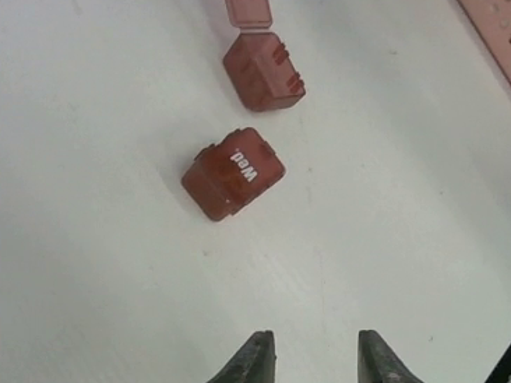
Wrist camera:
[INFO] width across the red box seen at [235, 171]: 2.9 centimeters
